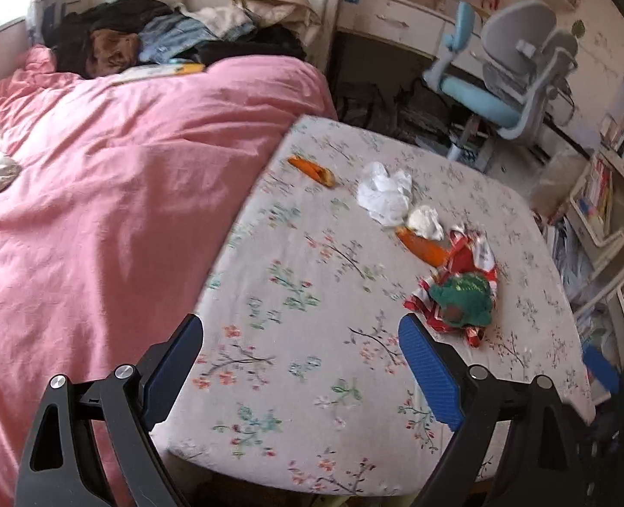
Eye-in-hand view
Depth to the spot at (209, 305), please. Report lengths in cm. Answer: 19.1 centimetres
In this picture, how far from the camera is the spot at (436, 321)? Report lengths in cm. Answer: 21.7 centimetres
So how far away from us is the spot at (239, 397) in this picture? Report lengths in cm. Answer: 15.3 centimetres
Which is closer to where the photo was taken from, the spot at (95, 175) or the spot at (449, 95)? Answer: The spot at (95, 175)
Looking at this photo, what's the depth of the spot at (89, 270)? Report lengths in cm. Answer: 15.3 centimetres
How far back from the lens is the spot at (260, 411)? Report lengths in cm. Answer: 15.0 centimetres
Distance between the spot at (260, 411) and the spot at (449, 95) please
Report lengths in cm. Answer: 93.5 centimetres
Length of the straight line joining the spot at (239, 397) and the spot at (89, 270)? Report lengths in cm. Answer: 14.9 centimetres
